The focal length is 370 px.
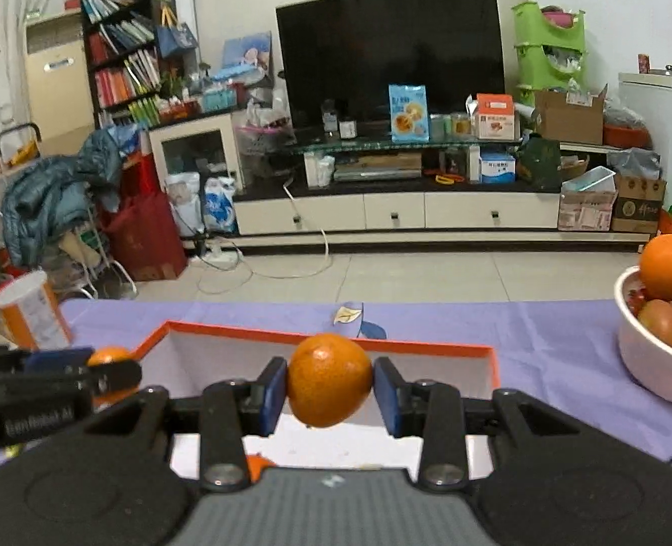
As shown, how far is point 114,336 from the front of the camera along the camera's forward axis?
49.5 cm

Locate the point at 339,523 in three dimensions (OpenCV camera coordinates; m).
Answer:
(0.000, 0.035, 0.044)

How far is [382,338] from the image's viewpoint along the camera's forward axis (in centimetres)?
43.7

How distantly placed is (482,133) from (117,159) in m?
1.610

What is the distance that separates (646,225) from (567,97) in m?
0.663

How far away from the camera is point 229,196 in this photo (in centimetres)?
162.3

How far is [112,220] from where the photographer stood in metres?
1.361

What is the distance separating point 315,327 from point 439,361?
0.230 metres

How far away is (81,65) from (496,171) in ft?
8.005

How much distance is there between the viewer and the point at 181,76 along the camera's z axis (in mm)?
1766

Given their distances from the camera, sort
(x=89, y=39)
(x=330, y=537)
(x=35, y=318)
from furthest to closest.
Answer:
(x=89, y=39), (x=35, y=318), (x=330, y=537)

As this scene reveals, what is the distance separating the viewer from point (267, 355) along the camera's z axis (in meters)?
0.308

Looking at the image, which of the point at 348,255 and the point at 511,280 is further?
the point at 348,255

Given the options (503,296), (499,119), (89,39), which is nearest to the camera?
(503,296)

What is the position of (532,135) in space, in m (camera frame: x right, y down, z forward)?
(0.806, -0.568, 1.317)

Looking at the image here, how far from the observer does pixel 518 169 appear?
1335 mm

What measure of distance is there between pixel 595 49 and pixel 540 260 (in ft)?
4.214

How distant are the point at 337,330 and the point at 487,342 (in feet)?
0.600

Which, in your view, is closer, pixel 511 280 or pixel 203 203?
pixel 511 280

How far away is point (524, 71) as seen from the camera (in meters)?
1.471

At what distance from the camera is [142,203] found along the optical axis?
1.419 meters

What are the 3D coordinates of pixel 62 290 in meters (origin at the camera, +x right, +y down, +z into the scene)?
(-1.111, 0.070, 1.221)

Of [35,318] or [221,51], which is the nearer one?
[35,318]
